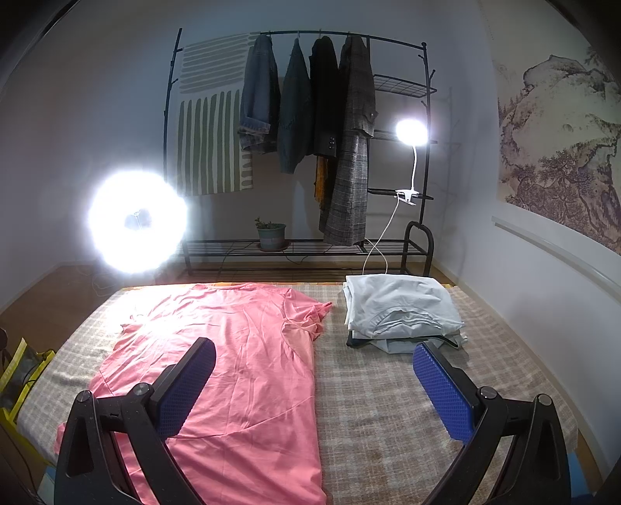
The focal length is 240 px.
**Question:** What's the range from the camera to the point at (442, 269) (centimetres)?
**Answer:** ~158.6 cm

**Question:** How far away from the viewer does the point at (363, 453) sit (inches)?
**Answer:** ~9.6 in

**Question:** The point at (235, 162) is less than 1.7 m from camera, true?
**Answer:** yes

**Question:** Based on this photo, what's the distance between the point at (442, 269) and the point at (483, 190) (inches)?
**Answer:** ~27.7 in

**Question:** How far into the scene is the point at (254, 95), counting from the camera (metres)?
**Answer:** ~0.739 m

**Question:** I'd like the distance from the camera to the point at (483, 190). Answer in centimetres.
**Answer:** ~104.3 cm

